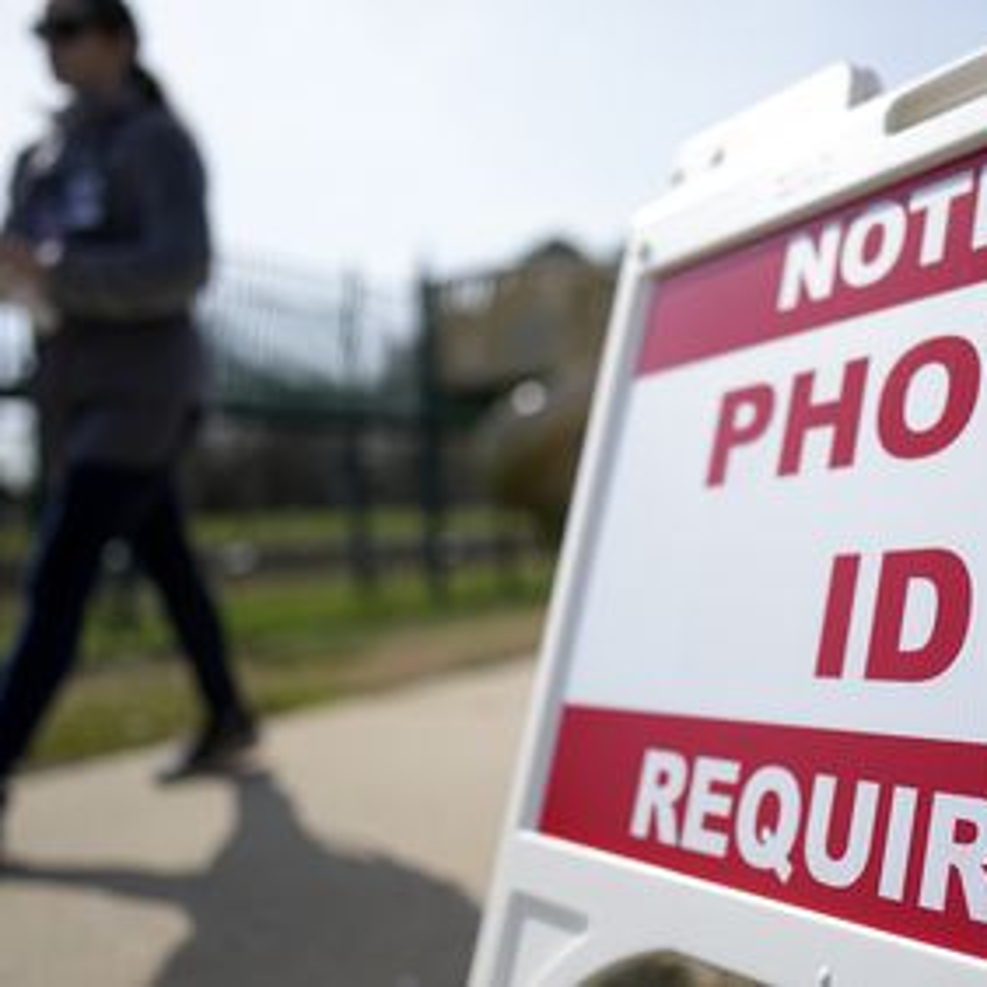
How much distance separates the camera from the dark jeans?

~272 centimetres

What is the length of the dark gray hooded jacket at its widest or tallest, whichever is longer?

~72 centimetres

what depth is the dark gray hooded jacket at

~272 centimetres

